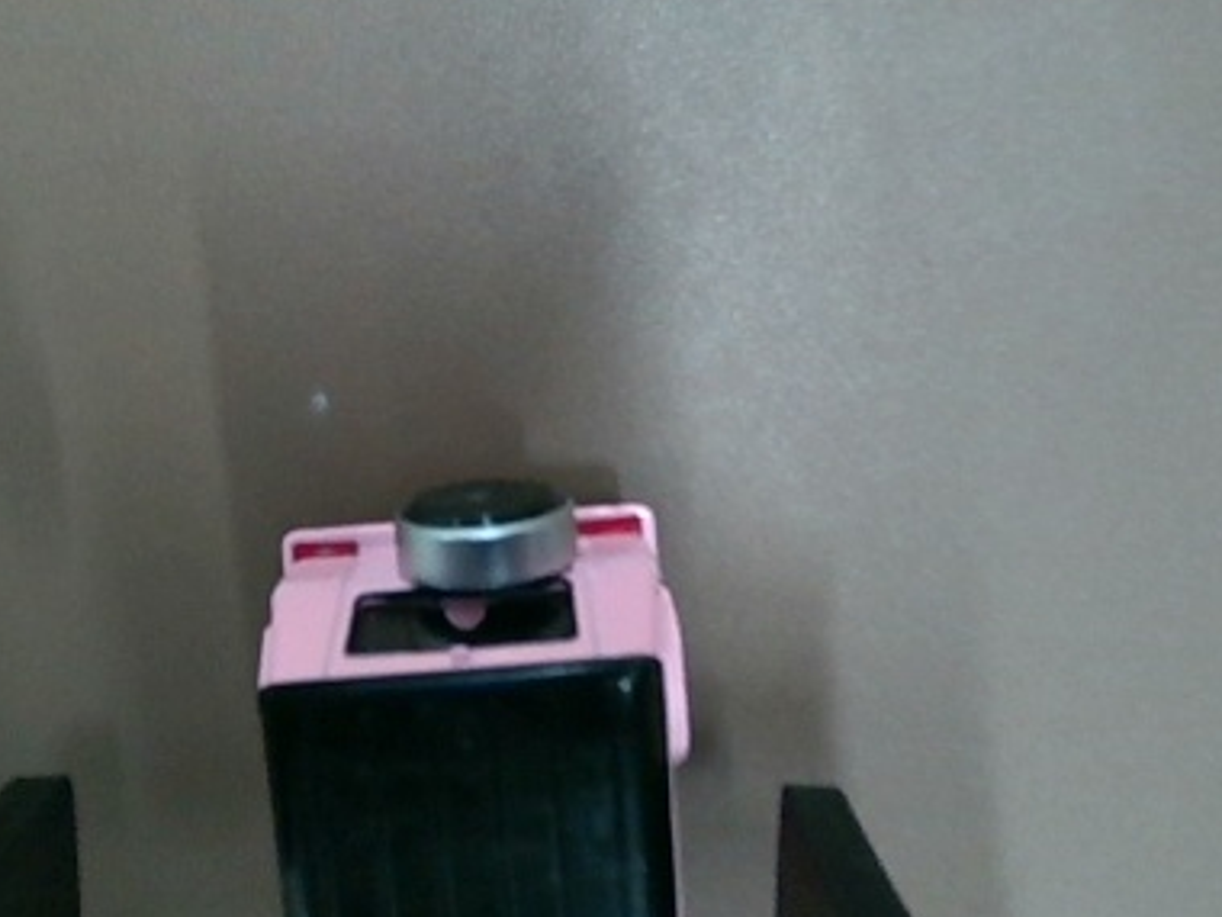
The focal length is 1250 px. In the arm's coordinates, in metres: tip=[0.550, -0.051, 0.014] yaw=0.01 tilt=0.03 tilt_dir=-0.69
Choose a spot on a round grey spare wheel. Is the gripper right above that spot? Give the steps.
Round grey spare wheel: at (490, 532)
Going straight down, the gripper lands at: (440, 821)
Gap right in the image ≈ 0.007 m
Gap up in the image ≈ 0.043 m
Image right, in the arm's axes = (cos(yaw), sin(yaw)) = (cos(0.01), sin(0.01)) = (1.000, 0.010)
Image up, in the arm's axes = (-sin(yaw), cos(yaw)) = (-0.010, 1.000)
Move = gap right × image right + gap up × image up = 0.007 × (1.000, 0.010) + 0.043 × (-0.010, 1.000) = (0.007, 0.043) m
Goal = tip + move = (0.550, -0.051) + (0.007, 0.043) = (0.557, -0.008) m
Length of the move = √(0.007² + 0.043²) = 0.044 m
Lined up (within 0.02 m)? 0.044 ≥ 0.02, so no
